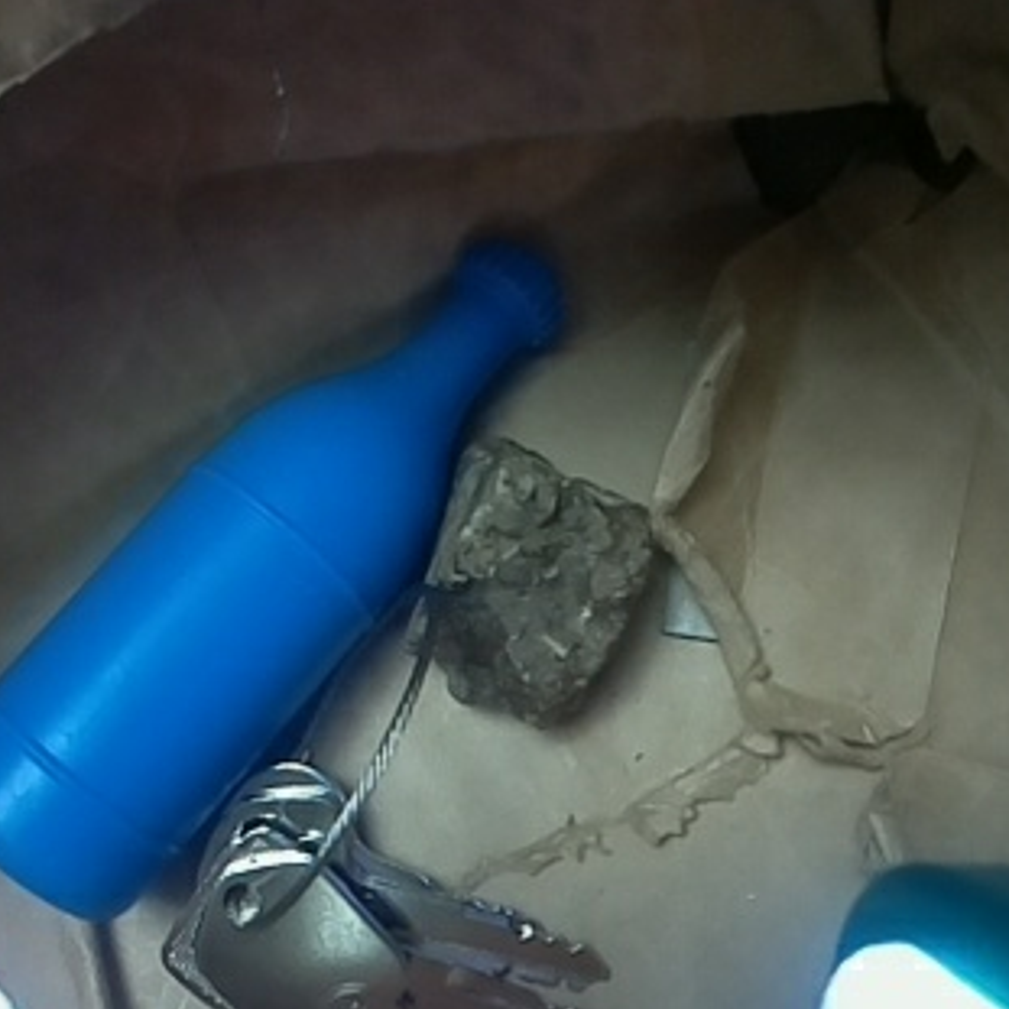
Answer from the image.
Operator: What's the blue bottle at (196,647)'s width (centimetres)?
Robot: 3.2 cm
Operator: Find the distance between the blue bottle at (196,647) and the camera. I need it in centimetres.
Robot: Maybe 13.5 cm.
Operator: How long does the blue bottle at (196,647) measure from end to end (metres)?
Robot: About 0.113 m.
